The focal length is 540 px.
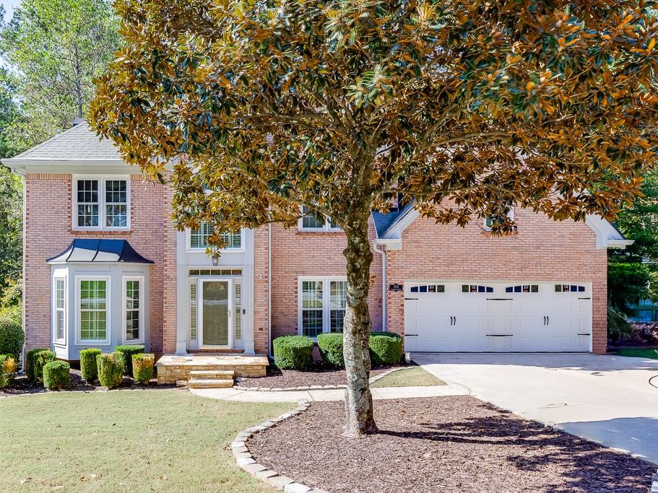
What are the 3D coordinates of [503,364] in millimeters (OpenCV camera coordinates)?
(4450, 3021, 13978)

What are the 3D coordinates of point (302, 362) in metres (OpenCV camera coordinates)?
(-0.68, 2.96, 13.79)

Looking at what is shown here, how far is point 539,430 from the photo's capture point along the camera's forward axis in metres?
8.02

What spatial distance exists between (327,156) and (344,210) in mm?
828

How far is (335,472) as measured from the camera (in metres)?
6.23

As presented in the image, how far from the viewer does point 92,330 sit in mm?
14523

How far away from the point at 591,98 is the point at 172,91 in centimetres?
489

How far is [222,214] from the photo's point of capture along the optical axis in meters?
9.05

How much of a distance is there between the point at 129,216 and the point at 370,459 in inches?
447

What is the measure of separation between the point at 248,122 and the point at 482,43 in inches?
131

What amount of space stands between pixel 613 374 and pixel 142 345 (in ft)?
39.3

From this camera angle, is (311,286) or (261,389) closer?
(261,389)

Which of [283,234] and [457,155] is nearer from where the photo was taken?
[457,155]

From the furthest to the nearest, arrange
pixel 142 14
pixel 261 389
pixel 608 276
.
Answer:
pixel 608 276 > pixel 261 389 > pixel 142 14

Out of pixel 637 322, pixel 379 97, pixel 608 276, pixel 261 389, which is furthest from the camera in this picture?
pixel 637 322

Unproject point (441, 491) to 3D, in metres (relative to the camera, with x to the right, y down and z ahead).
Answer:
(1.16, 2.54, 5.66)

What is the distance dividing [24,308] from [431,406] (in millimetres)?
11656

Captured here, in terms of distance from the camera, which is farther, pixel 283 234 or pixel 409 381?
pixel 283 234

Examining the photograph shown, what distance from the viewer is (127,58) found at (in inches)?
256

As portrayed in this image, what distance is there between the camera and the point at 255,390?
11.9 meters

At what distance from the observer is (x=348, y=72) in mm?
6740

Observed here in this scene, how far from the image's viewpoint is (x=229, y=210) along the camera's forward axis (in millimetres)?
8917

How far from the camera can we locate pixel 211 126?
20.3ft
